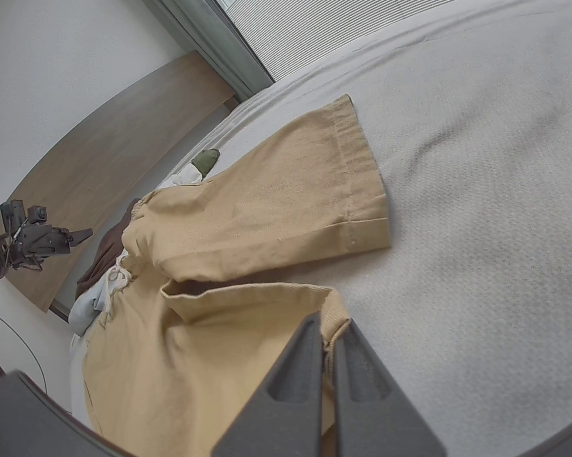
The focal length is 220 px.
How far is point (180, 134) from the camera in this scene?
106.9 centimetres

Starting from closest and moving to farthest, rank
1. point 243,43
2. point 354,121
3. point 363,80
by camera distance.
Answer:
point 354,121
point 363,80
point 243,43

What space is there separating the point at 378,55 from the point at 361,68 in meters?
0.06

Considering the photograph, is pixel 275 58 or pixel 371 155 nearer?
pixel 371 155

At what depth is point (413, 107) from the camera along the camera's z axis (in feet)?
0.49

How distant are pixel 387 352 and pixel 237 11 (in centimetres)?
155.5

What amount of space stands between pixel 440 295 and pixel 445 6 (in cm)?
91.9

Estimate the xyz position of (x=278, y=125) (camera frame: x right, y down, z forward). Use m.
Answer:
(-0.017, -0.178, 0.370)

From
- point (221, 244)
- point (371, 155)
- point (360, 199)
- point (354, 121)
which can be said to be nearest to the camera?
point (360, 199)

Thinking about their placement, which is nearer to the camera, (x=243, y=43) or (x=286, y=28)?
(x=286, y=28)

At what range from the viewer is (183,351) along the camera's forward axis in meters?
0.15

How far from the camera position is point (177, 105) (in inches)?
41.47

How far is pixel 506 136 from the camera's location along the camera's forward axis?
7.7cm

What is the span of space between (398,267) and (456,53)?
0.26m

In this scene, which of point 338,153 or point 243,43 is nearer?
point 338,153

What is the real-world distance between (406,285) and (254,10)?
1463 mm

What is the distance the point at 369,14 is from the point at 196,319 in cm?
124.4

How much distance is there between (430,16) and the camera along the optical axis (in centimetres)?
36.0

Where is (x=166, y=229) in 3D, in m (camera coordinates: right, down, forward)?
(-0.140, 0.004, 0.257)

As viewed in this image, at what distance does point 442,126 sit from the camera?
0.377 ft

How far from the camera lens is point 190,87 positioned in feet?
3.60

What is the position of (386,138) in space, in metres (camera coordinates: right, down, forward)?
(0.074, -0.066, 0.148)

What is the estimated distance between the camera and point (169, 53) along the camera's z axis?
1069 mm
